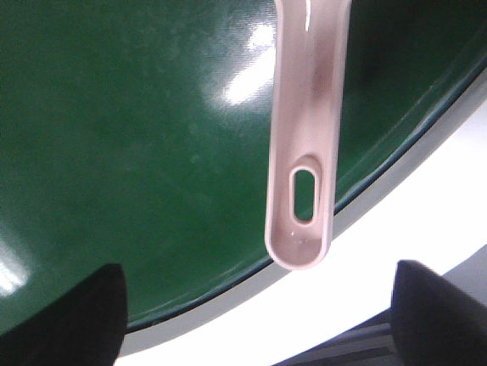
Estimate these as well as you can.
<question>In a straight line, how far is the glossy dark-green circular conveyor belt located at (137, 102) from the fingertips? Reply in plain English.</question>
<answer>That's about 21.2 centimeters.</answer>
